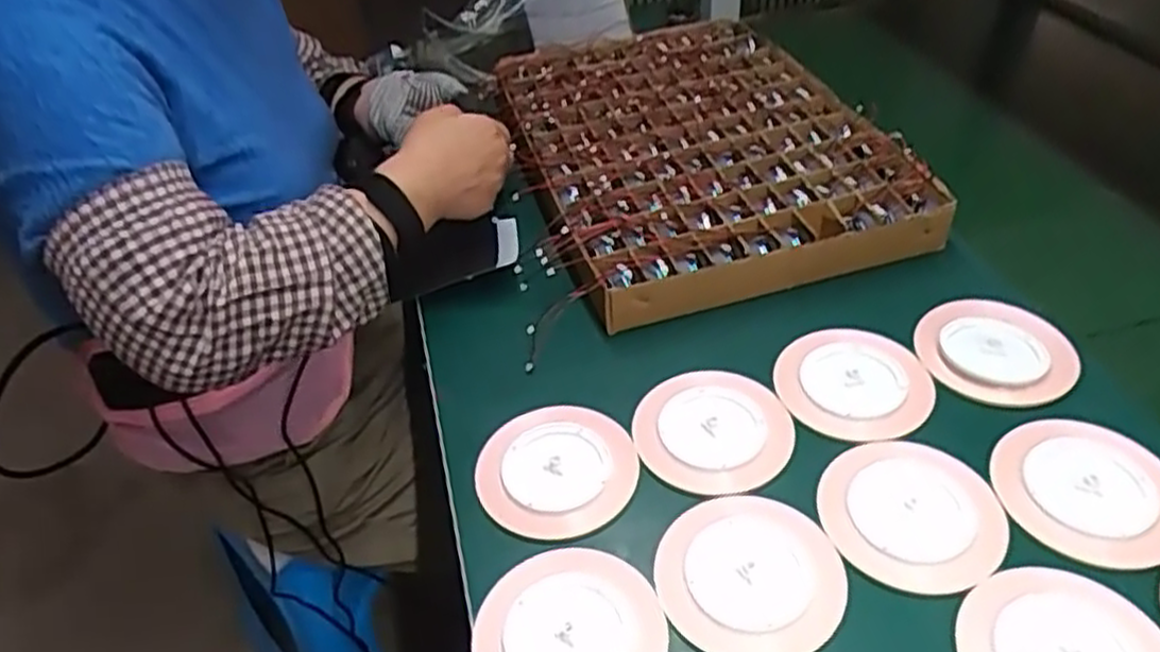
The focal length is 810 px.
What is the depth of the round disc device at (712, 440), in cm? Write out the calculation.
Endpoints: (630, 430), (795, 430)
True span ≈ 10.7 cm
Span in pixels = 795 − 630 = 165 px
Depth = focal length × true span / span in pixels = 810 × 10.7 / 165 = 52.5 cm
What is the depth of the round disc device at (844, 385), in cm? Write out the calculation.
Endpoints: (774, 385), (935, 385)
True span ≈ 10.9 cm
Span in pixels = 935 − 774 = 161 px
Depth = focal length × true span / span in pixels = 810 × 10.9 / 161 = 54.8 cm
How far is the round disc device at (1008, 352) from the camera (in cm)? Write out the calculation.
Endpoints: (914, 329), (1078, 379)
True span ≈ 11.8 cm
Span in pixels = √((1078 − 914)² + (379 − 329)²) = 171 px
Depth = focal length × true span / span in pixels = 810 × 11.8 / 171 = 55.9 cm
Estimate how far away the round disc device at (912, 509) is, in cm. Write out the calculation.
Endpoints: (818, 515), (1007, 516)
True span ≈ 10.9 cm
Span in pixels = √((1007 − 818)² + (516 − 515)²) = 189 px
Depth = focal length × true span / span in pixels = 810 × 10.9 / 189 = 46.7 cm
